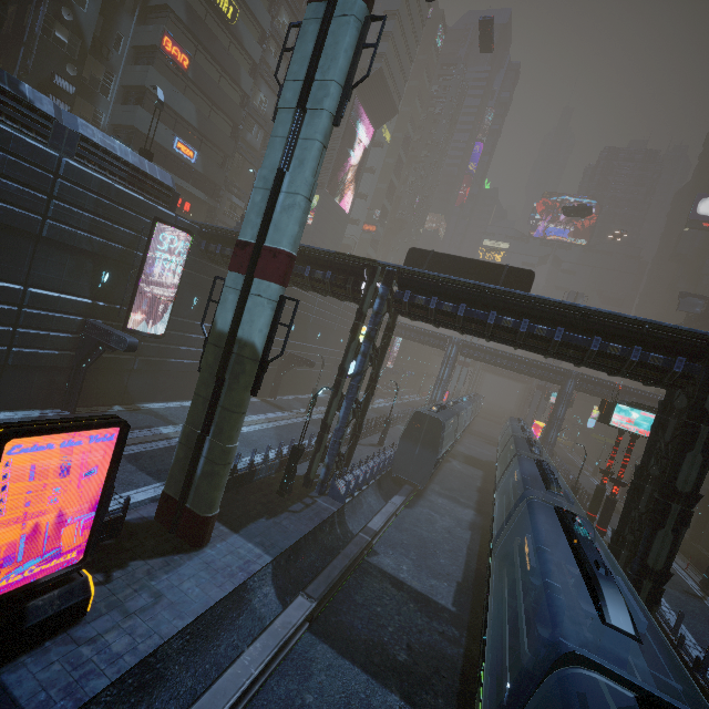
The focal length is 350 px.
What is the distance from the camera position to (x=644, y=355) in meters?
13.4

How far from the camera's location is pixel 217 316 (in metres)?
12.0

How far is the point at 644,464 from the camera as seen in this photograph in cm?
1523

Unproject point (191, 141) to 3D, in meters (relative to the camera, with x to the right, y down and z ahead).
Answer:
(-14.16, -18.48, 30.72)

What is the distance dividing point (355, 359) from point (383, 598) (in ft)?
35.6

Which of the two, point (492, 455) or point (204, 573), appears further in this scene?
point (492, 455)

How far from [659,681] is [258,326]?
61.0 ft

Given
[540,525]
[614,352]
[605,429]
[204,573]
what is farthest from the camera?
[605,429]

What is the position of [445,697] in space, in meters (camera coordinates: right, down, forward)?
(2.72, 10.20, 10.55)

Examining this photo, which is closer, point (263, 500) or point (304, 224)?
point (304, 224)

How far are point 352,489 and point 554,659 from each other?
14.1 meters

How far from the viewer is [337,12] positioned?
11039 millimetres

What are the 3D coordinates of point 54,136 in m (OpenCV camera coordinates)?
(-13.06, -9.49, 15.45)

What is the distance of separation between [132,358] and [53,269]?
627 centimetres

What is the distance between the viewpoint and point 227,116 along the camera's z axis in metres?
33.0

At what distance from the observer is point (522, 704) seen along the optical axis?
19.0 ft

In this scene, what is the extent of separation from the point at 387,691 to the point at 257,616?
4.30 meters

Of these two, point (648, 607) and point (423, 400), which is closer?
point (648, 607)

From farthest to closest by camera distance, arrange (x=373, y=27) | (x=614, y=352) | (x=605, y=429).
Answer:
1. (x=605, y=429)
2. (x=373, y=27)
3. (x=614, y=352)

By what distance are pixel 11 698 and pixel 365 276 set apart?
667 inches

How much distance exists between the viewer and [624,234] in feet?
226

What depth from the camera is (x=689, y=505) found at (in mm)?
12578

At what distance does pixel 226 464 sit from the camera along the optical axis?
1168 cm
